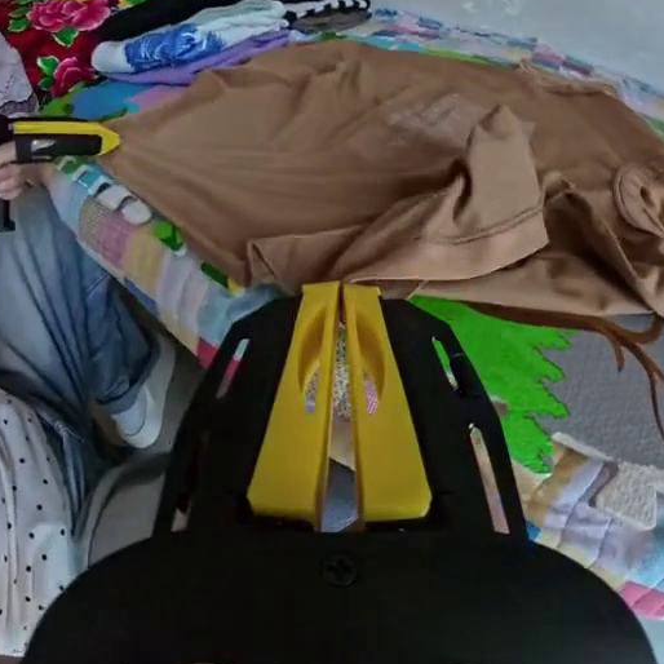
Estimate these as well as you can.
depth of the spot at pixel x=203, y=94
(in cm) 50.9 cm
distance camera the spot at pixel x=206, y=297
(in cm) 32.4 cm
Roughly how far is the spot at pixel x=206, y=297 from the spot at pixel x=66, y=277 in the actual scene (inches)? 17.5 in
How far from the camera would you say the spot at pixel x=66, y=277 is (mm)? 561 mm
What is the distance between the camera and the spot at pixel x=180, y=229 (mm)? 323 mm
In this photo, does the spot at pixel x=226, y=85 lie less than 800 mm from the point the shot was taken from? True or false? true
